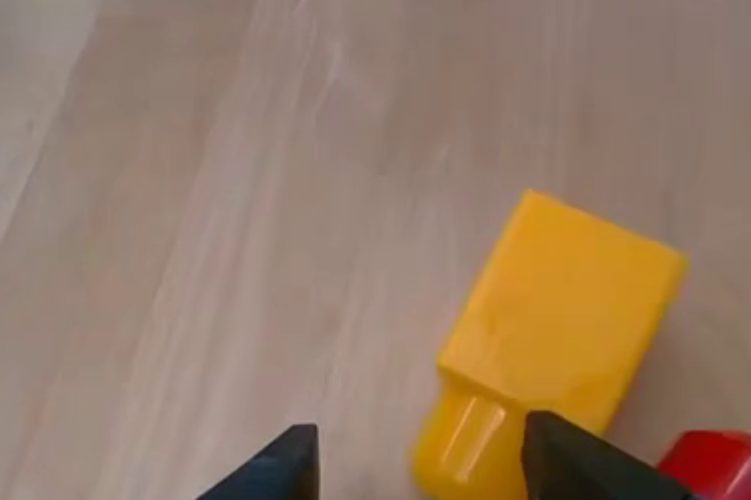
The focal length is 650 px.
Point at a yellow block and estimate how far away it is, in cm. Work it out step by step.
Location: (552, 343)
Endpoints: (453, 323), (616, 407)
Size in the image = sqrt((616 - 453)^2 + (407 - 323)^2) = 183 px
Real size ≈ 3.2 cm
Depth = focal length * real size / size in the image = 650 * 3.2 / 183 = 11.4 cm
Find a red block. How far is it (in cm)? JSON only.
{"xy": [748, 475], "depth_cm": 10.2}
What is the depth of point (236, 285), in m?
0.156
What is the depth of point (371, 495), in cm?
13.6
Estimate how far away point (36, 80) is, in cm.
18.4
